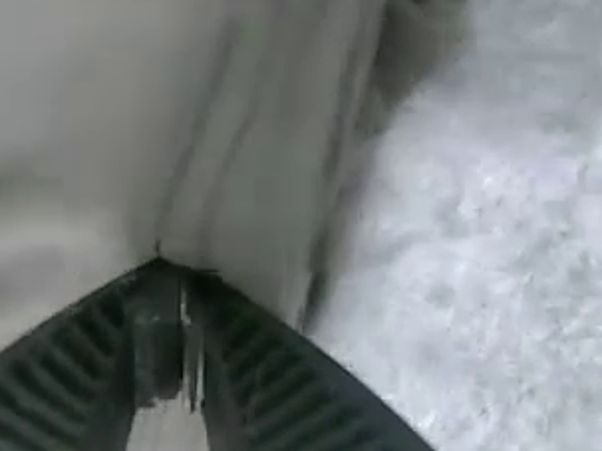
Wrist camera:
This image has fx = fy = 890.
what is distance between the spot at pixel (432, 297) and the spot at pixel (384, 80)
(in inches) Number only.
Answer: 1.8
what is distance between the spot at pixel (318, 52) and the spot at pixel (253, 334)
(in inches) Number only.
Answer: 1.7
what is distance between the spot at pixel (74, 273) and the spot at pixel (467, 207)
(in inches) Number only.
Answer: 2.7
Depth reading at the spot at pixel (253, 334) in inches? Number only.
Answer: 4.7
Which one is more distant from the lens: the spot at pixel (324, 430) or the spot at pixel (318, 52)?
Answer: spot at pixel (318, 52)
From this vantage point, how far off is the spot at pixel (432, 297) in inches? Number only.
Answer: 6.5
